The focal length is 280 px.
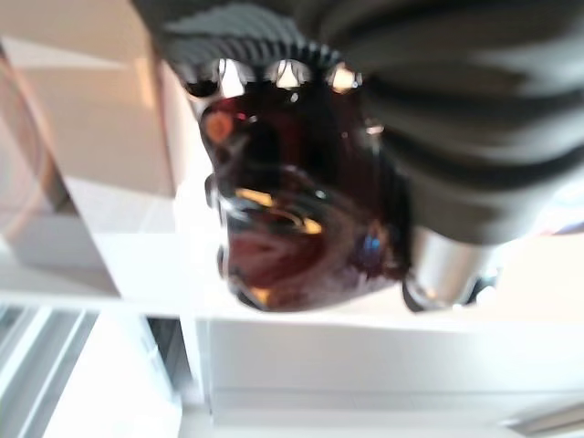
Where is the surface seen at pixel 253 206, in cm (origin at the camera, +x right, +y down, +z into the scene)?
(-1.4, -0.9, 8.9)

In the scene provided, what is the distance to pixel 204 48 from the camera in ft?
0.26

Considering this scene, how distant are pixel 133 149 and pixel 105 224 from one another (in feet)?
0.21

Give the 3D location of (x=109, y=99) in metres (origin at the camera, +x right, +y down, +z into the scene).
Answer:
(-0.088, -0.064, 0.137)

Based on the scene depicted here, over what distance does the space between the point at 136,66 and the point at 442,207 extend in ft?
0.45

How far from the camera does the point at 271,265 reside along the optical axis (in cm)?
9.5

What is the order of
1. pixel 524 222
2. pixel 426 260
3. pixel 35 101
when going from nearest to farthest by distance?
pixel 524 222 < pixel 426 260 < pixel 35 101

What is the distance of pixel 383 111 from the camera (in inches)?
2.47

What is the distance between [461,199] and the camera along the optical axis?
2.45 inches

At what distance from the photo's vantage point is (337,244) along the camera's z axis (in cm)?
9.2

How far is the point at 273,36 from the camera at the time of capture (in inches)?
2.86

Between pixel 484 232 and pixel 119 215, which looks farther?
pixel 119 215

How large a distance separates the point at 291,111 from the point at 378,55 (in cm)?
3.9

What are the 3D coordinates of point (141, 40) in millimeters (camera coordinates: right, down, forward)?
(-64, -80, 119)

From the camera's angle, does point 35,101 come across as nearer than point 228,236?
No

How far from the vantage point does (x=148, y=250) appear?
0.21 m

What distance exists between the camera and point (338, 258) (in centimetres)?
9.4

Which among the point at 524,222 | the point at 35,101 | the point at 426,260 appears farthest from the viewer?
the point at 35,101

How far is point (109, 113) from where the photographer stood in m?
0.14

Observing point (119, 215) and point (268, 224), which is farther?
point (119, 215)

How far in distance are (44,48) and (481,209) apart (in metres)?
0.18

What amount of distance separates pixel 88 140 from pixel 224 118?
4.22 inches

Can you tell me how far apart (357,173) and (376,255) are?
2.7cm
